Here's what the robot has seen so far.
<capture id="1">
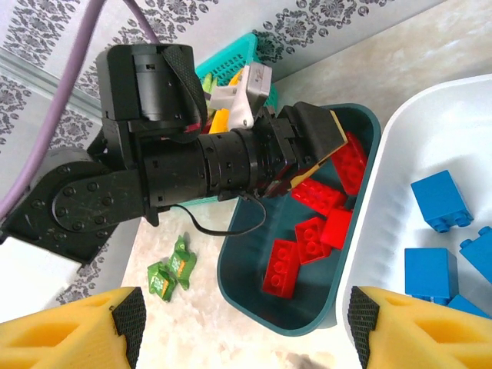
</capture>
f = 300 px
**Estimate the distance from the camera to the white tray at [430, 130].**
30.5cm.

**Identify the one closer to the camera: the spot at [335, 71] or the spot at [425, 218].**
The spot at [425, 218].

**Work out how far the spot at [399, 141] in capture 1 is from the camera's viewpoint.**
29.4cm.

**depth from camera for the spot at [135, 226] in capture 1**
77.5cm.

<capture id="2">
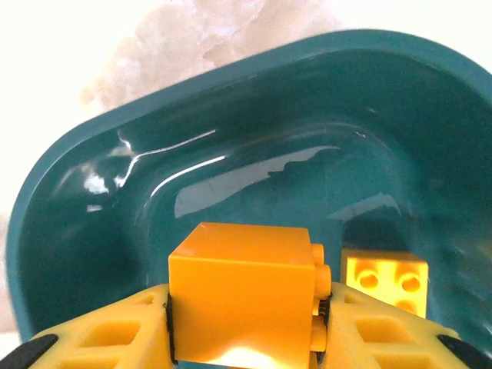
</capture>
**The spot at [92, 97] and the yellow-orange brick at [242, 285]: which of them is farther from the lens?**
The spot at [92, 97].

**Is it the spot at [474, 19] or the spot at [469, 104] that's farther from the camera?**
The spot at [474, 19].

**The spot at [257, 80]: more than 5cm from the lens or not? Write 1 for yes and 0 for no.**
1

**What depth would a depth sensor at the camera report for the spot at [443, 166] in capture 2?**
10.8cm.

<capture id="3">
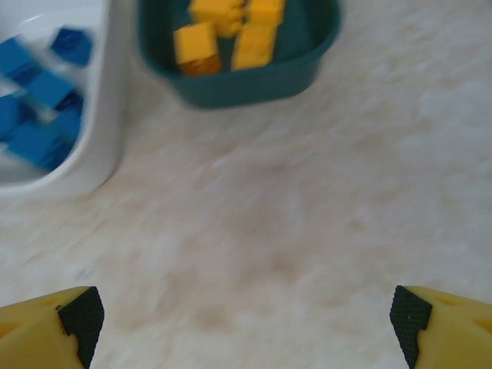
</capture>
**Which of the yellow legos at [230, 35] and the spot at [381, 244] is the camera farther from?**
The yellow legos at [230, 35].

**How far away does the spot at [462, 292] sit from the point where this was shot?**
22.2cm.

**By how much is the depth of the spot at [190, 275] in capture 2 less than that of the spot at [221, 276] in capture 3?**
16.9cm.

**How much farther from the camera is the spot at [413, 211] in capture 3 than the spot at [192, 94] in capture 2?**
15.2cm.

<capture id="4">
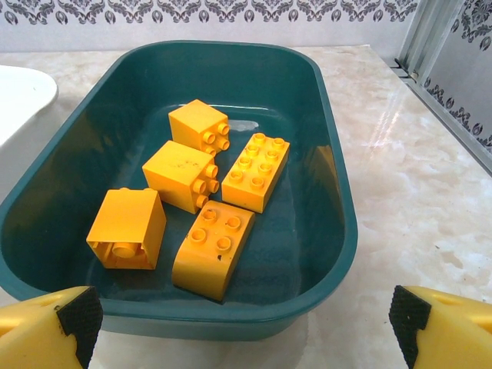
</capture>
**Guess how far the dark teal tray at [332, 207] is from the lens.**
15.8cm.

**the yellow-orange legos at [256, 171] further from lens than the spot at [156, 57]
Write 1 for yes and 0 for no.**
0

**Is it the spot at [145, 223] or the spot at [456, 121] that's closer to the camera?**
The spot at [145, 223].

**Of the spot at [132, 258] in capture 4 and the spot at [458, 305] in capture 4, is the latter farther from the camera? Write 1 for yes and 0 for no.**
0

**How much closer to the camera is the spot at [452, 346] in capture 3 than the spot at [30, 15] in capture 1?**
44.2cm.

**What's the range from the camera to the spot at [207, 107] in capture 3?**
27.8cm.

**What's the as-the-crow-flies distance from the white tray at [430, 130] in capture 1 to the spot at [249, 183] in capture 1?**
19.8cm.

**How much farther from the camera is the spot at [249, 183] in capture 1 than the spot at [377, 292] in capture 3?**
3.5cm.

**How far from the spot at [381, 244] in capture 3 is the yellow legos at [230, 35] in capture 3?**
24.2cm.

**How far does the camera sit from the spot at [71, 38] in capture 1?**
54.3cm.

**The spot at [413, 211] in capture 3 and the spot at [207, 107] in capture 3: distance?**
19.8cm.

